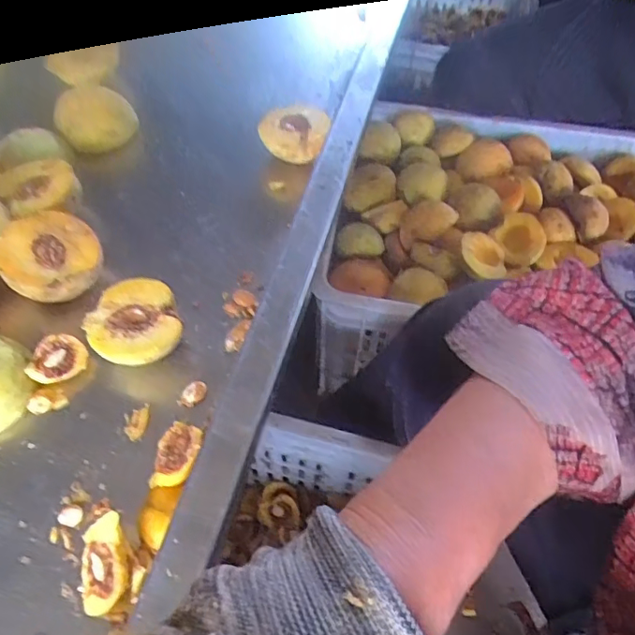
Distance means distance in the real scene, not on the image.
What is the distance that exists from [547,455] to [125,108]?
461 millimetres

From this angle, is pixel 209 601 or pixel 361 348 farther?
pixel 361 348

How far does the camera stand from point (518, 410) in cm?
22.2

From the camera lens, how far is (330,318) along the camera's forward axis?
602 mm

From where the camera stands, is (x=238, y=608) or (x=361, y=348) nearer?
(x=238, y=608)

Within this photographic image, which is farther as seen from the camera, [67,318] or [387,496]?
[67,318]

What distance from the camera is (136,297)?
35.8 cm

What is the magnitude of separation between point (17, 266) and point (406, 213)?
0.435 m

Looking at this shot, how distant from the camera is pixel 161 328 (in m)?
0.347

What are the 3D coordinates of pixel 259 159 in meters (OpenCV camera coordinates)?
(-0.051, -0.139, 0.460)

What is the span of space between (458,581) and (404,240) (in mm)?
499

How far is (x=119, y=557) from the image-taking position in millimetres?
283

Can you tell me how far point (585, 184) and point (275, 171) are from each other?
0.486 meters

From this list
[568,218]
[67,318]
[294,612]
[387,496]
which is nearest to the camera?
[294,612]

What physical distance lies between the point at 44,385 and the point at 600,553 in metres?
0.402

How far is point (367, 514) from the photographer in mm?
200

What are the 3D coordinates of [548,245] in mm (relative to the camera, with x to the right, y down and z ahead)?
(278, -86, 627)

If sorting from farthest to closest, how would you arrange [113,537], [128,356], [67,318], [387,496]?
[67,318] > [128,356] > [113,537] > [387,496]

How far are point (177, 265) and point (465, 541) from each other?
12.07 inches

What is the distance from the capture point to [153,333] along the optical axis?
344 mm

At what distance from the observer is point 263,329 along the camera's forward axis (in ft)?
1.054

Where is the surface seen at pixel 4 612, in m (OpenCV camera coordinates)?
(-0.170, 0.161, 0.284)

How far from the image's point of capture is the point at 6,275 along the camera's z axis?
359 mm
